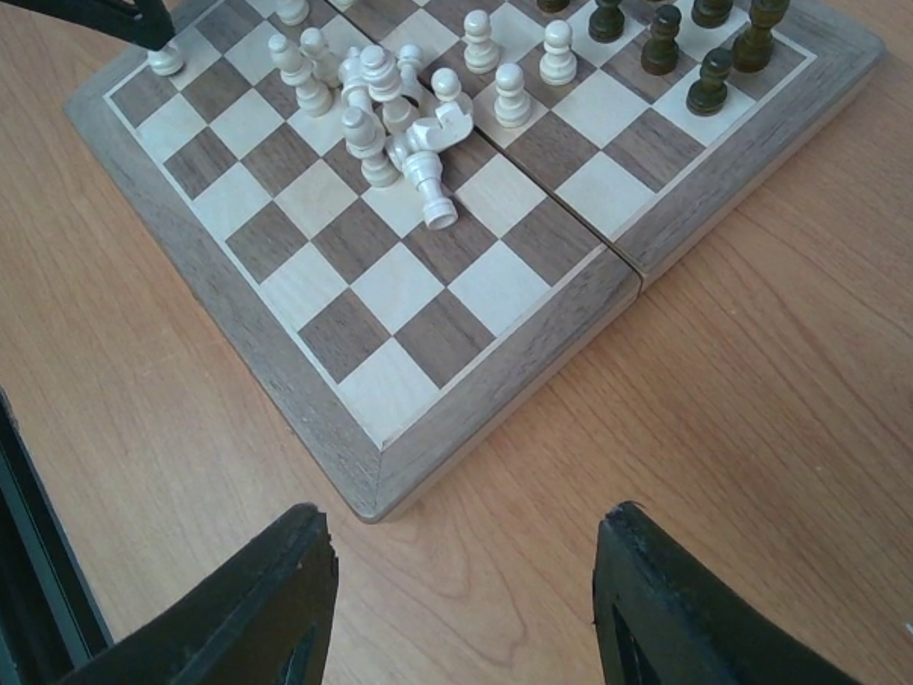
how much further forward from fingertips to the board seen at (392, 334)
146 mm

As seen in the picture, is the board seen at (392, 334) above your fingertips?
Yes

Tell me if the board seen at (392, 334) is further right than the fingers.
No

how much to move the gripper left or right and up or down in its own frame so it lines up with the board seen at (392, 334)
30 mm left / 37 mm down

